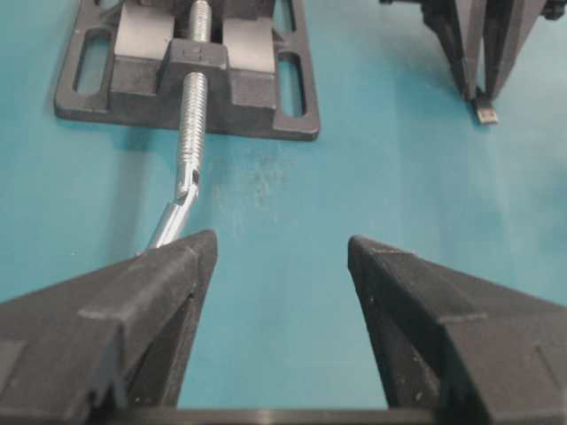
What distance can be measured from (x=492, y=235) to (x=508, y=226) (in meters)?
0.015

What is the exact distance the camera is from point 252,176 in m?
0.326

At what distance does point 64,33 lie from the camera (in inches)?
14.38

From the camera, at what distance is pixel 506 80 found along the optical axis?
0.391 meters

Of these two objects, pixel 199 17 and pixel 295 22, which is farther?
pixel 295 22

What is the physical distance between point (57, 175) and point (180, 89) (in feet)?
0.263

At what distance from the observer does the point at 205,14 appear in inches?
13.51

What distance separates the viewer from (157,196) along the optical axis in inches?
12.00

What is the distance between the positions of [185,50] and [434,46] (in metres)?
0.228

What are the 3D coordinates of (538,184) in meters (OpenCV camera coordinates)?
(0.172, -0.016, 0.366)

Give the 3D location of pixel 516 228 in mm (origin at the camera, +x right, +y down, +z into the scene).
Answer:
(147, 12, 340)

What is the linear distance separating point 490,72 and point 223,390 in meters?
0.288

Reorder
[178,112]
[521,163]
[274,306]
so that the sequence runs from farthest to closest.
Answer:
[521,163], [178,112], [274,306]

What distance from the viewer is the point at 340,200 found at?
1.074 feet

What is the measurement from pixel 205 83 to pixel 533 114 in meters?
0.253

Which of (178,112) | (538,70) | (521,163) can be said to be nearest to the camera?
(178,112)

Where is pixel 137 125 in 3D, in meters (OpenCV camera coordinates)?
(-0.079, -0.049, 0.329)

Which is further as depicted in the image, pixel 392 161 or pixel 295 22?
pixel 295 22

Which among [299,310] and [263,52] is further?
[263,52]

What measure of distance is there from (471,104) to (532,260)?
128 millimetres

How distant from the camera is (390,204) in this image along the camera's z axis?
1.092 ft

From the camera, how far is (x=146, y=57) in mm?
328

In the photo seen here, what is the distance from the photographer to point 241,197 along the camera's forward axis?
315 mm
